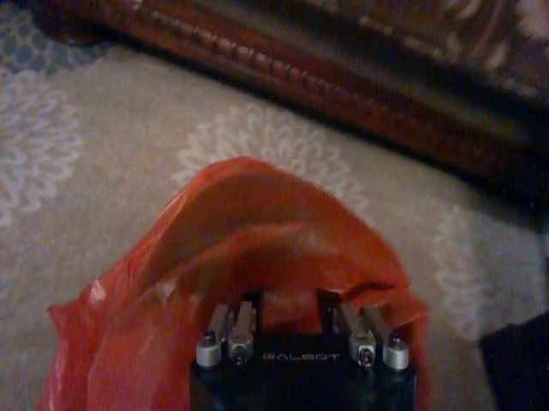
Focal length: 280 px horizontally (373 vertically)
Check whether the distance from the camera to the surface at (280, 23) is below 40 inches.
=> yes
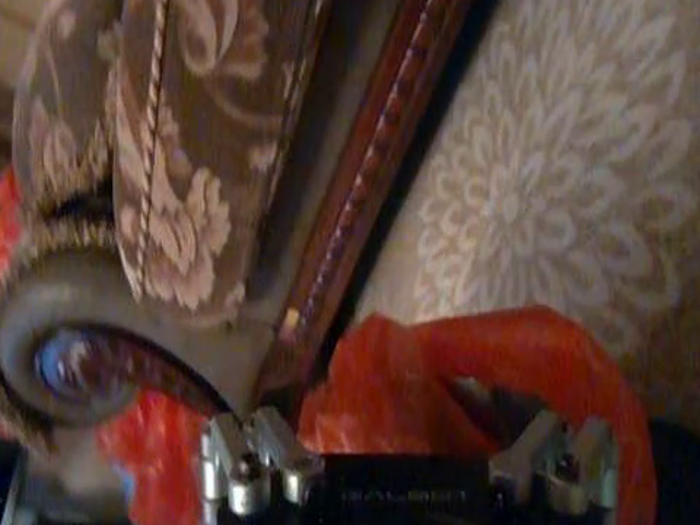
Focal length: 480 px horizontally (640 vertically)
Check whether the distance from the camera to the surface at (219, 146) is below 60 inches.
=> yes
